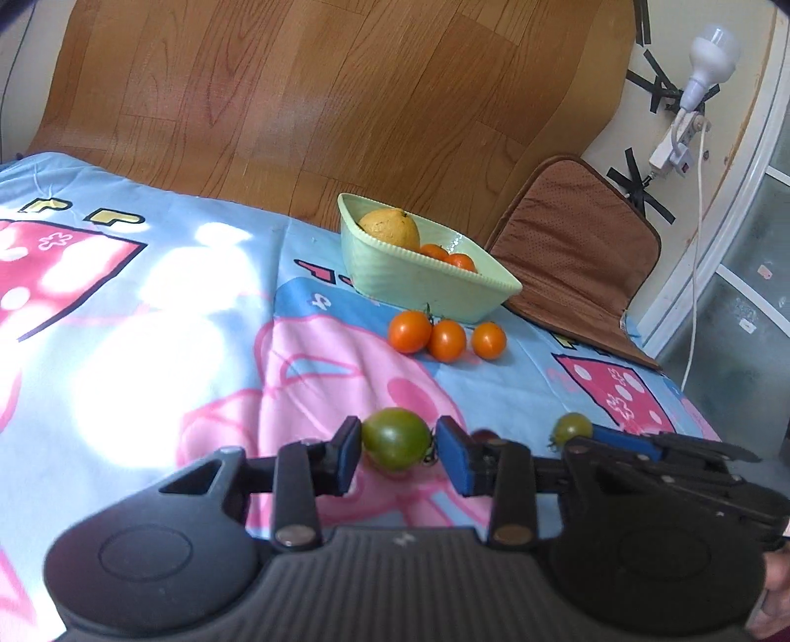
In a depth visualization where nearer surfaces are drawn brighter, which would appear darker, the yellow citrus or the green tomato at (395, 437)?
the yellow citrus

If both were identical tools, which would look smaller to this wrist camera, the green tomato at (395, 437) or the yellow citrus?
the yellow citrus

